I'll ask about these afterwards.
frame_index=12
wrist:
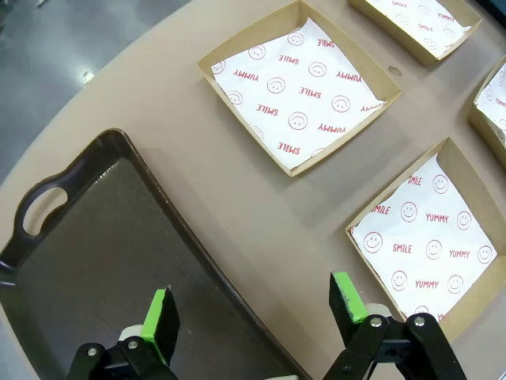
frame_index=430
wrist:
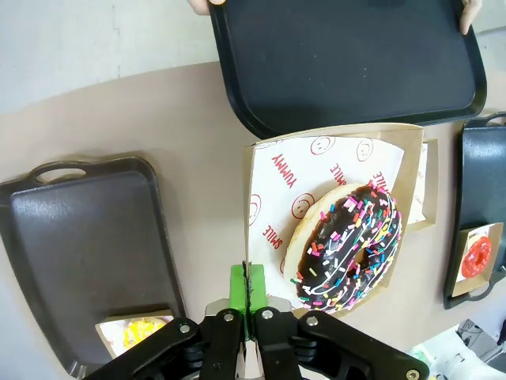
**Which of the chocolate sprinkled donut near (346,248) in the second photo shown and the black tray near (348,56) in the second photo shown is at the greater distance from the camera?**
the black tray

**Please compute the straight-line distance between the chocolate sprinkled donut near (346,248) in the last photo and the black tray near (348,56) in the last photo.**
approx. 19.0 cm

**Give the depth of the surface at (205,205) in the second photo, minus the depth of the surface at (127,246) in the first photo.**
12.2 cm

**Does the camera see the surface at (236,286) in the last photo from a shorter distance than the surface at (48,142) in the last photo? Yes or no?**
yes

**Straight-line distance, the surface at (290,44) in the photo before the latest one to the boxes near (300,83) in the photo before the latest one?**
approx. 5.1 cm

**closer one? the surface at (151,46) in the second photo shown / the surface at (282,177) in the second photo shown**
the surface at (282,177) in the second photo shown

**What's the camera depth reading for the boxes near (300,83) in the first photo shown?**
approx. 26.2 cm

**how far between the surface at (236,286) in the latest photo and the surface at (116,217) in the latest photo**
approx. 29.7 cm

